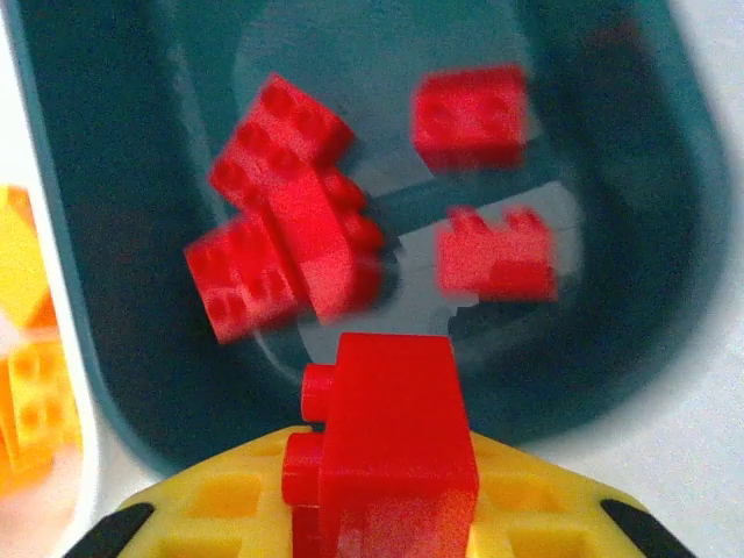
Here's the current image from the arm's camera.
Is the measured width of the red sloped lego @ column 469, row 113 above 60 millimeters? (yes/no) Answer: No.
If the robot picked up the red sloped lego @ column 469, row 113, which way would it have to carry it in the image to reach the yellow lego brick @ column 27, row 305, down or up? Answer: Down.
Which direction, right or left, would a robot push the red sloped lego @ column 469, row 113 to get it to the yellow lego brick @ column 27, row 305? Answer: Left.
